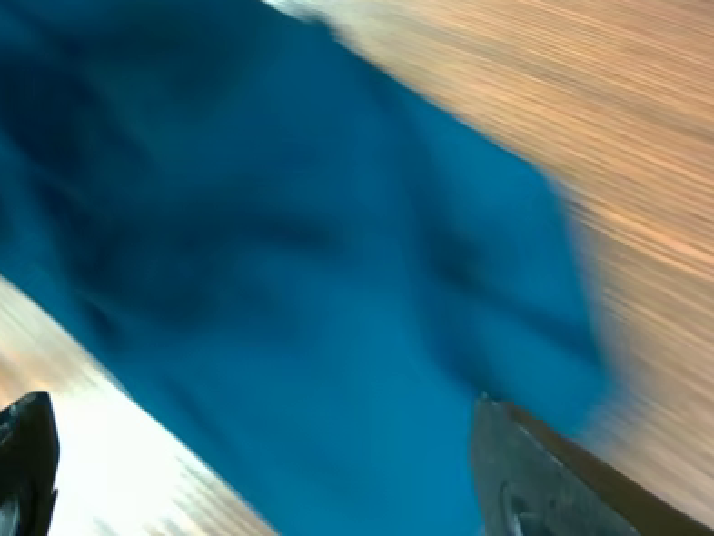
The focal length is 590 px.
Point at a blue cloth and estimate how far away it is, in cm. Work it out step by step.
Pixel: (231, 211)
Edge pixels: (31, 296), (257, 0)
Size in pixels = sqrt((257 - 31)^2 + (296 - 0)^2) = 372 px
Real size ≈ 22.1 cm
Distance = focal length * real size / size in pixels = 590 * 22.1 / 372 = 35.1 cm
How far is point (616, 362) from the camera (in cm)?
24.1
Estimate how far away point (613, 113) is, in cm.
25.6
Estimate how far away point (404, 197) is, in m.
0.285
